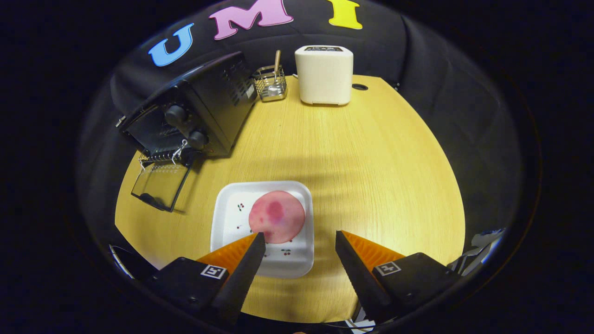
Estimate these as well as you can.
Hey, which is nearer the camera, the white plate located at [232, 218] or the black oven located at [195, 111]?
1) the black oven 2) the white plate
1
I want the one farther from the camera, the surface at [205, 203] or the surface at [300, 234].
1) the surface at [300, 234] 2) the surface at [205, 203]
2
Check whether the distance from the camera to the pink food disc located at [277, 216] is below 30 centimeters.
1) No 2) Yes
2
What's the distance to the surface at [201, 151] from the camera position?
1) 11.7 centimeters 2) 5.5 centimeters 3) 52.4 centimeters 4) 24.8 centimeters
4
